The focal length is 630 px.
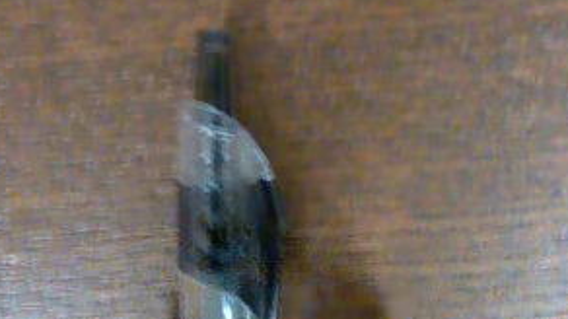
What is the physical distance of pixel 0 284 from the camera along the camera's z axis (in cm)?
10.1

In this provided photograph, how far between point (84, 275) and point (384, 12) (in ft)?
0.201

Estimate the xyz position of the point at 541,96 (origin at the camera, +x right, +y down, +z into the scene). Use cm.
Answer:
(3.8, -0.9, 9.2)

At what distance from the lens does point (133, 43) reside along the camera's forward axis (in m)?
0.094

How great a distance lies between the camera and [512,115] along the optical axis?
0.093 m

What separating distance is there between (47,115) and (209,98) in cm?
2.6

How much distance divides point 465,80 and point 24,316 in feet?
0.256

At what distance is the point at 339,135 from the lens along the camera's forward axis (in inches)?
3.72

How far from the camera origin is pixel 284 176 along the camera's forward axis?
9.6cm

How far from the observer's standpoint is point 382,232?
97 mm

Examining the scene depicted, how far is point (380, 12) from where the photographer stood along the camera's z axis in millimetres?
91

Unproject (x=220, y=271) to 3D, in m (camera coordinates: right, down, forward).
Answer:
(-0.009, 0.016, 0.092)

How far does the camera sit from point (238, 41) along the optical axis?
9.3 centimetres

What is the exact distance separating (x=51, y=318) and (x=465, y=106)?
7.3cm
